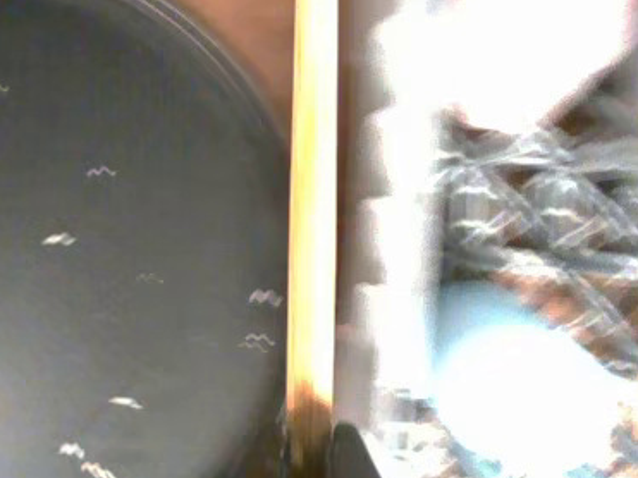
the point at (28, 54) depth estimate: 30.2 cm
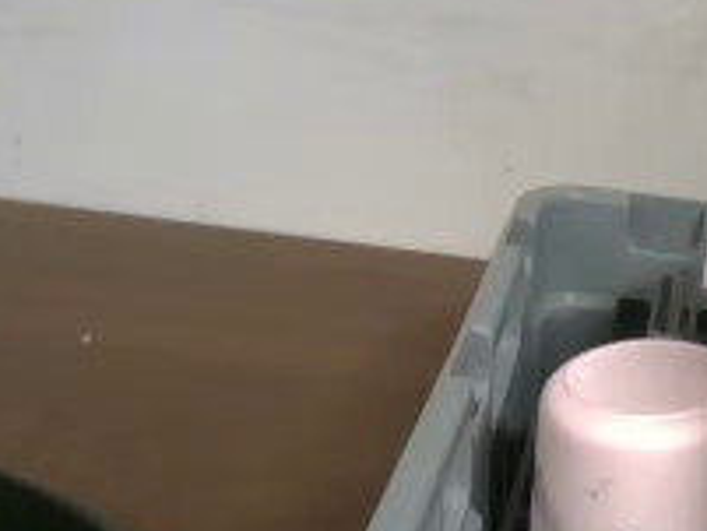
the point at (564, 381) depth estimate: 28.8 cm
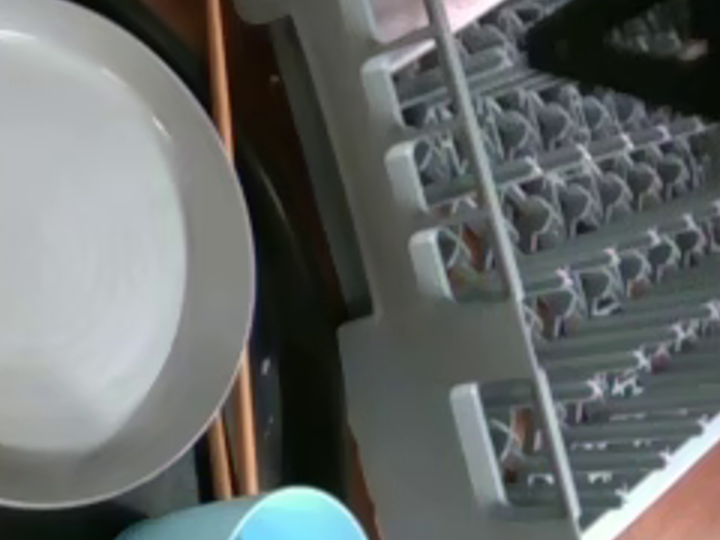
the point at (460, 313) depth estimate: 43.1 cm
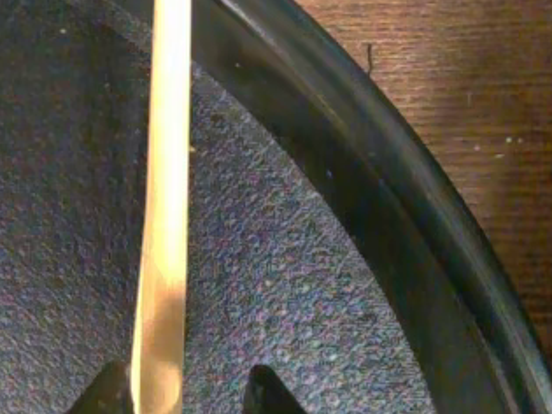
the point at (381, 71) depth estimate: 12.2 cm
